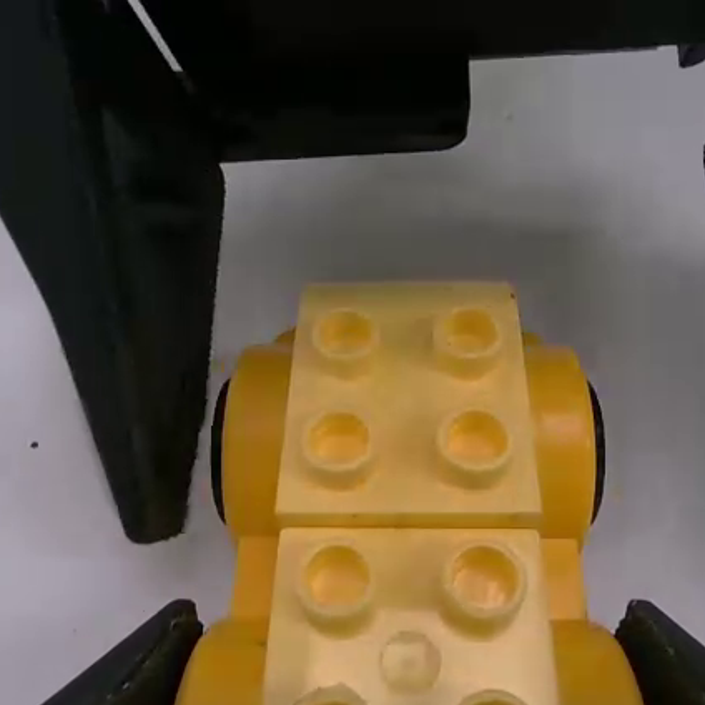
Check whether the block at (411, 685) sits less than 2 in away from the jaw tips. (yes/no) yes
